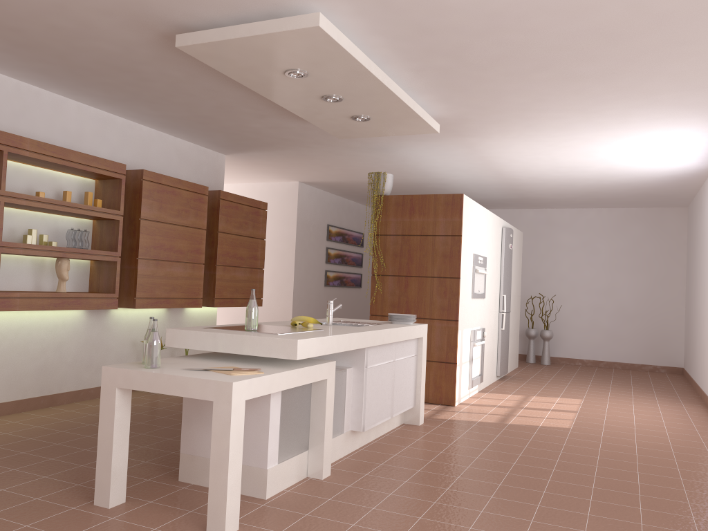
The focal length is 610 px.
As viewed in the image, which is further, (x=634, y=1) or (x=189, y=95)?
(x=189, y=95)

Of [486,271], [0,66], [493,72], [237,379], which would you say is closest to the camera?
[237,379]

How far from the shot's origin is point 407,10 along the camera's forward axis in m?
3.15

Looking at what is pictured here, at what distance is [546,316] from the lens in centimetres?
995

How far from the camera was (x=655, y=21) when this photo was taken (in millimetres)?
3135

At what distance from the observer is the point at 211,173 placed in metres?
6.72

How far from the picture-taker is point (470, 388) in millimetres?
6193

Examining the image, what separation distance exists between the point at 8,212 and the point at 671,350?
8842 millimetres

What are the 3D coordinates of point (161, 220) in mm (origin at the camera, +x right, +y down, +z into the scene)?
(-1725, -399, 5492)

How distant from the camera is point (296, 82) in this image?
12.9ft

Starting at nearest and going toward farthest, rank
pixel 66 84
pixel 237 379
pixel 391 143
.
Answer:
pixel 237 379
pixel 66 84
pixel 391 143

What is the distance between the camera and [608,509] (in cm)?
311

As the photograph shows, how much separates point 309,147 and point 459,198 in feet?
5.50

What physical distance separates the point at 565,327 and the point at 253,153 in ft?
19.3

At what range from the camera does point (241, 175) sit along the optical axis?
27.1ft

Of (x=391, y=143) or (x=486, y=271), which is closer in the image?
(x=391, y=143)

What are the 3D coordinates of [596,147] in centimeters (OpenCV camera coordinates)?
(230, -112, 582)

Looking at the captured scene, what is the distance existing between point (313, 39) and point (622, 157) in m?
4.17

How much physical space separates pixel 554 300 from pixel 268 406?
25.5 ft

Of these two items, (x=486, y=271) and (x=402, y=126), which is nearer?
(x=402, y=126)

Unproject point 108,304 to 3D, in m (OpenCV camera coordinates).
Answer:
(-1.98, 0.32, 4.96)

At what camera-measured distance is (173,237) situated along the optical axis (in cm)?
564

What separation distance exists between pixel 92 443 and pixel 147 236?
2.00m
